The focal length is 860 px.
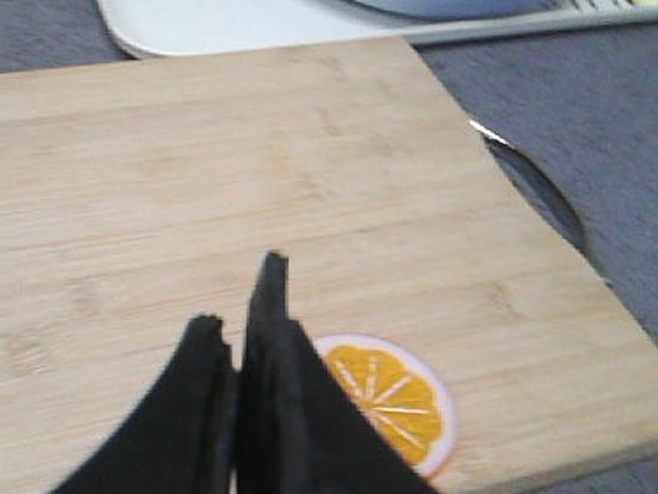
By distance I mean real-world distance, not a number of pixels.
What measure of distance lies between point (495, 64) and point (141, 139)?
0.713ft

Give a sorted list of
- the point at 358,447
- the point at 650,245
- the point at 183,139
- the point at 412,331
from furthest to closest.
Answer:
1. the point at 650,245
2. the point at 183,139
3. the point at 412,331
4. the point at 358,447

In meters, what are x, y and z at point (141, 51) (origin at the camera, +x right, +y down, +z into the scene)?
(-0.092, -0.096, 0.416)

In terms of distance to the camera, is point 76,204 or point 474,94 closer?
point 76,204

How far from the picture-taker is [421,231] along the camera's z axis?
359 mm

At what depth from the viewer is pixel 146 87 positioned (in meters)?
0.39

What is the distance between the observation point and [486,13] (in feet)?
1.58

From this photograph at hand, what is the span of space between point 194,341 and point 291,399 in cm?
2.2

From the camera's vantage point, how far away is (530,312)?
33.9cm

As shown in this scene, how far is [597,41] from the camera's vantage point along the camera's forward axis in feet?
1.70

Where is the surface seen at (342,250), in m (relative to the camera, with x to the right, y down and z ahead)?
(0.005, 0.001, 0.342)

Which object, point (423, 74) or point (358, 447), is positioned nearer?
point (358, 447)

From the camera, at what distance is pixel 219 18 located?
466 millimetres

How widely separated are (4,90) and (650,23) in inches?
15.15

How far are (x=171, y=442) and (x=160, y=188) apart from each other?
274 mm

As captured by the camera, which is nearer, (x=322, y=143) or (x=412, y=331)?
(x=412, y=331)

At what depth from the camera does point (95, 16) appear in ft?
1.48

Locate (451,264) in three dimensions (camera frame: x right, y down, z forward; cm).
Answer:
(4.8, 0.7, 34.9)

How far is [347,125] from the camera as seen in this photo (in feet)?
1.31

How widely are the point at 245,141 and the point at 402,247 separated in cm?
8.5

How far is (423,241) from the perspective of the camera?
0.35m

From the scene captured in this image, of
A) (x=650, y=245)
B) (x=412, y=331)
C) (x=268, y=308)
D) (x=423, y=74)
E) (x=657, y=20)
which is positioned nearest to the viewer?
(x=268, y=308)

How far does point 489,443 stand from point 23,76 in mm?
253
